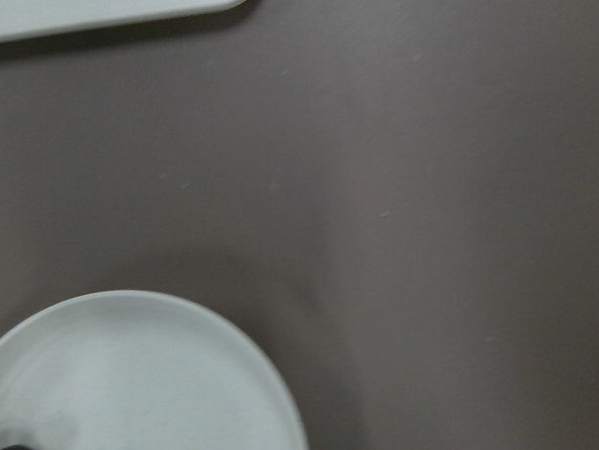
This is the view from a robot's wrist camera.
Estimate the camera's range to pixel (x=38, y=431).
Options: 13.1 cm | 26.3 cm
26.3 cm
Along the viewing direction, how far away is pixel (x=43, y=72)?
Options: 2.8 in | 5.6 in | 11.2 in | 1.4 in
11.2 in
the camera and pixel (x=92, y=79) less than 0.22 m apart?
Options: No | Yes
No
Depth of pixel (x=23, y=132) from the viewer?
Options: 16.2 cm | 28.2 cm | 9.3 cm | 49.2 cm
28.2 cm
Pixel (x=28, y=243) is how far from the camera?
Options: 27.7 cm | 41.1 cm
27.7 cm
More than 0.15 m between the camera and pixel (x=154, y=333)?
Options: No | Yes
Yes
